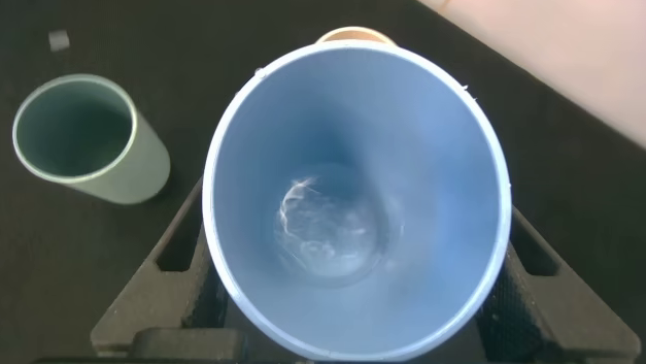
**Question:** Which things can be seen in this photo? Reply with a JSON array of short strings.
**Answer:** ["blue cup", "grey-green cup", "partly hidden object with a tan rim", "small grey square", "dark gripper fingers", "dark surface", "pale pinkish area"]

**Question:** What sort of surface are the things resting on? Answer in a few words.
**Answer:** A dark, flat surface

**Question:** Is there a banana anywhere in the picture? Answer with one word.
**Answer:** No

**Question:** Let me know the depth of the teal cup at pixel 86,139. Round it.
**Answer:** 11 inches.

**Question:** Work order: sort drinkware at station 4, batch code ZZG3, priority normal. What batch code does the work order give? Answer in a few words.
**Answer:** ZZG3

